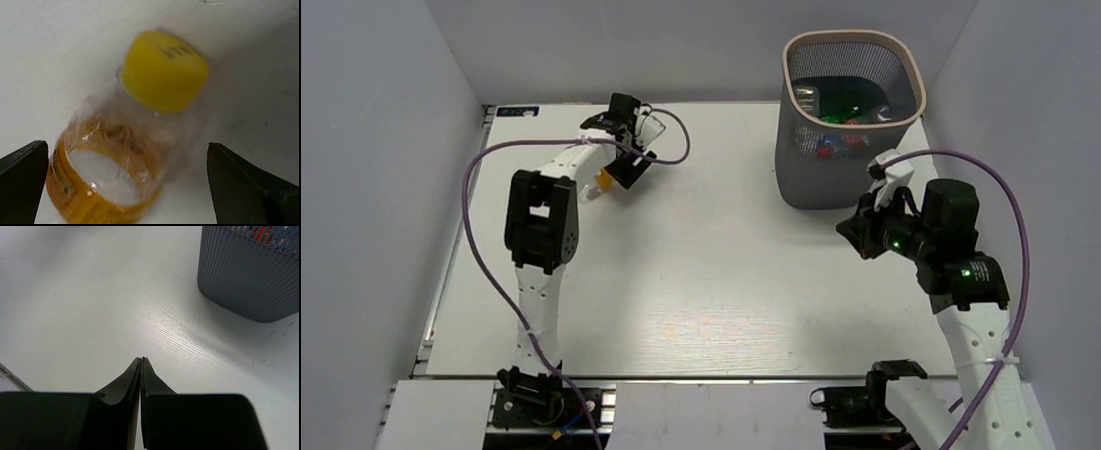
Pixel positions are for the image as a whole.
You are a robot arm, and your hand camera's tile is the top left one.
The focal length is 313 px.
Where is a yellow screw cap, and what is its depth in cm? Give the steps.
Position in the image: (164, 70)
Edges: (126, 54), (199, 90)
Apparent size = sqrt((199 - 126)**2 + (90 - 54)**2) = 81 px
Actual size ~ 3.2 cm
Depth = focal length * actual size / apparent size = 313 * 3.2 / 81 = 12.4 cm
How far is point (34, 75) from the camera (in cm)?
18.5
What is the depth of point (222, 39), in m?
0.130
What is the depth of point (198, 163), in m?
0.167
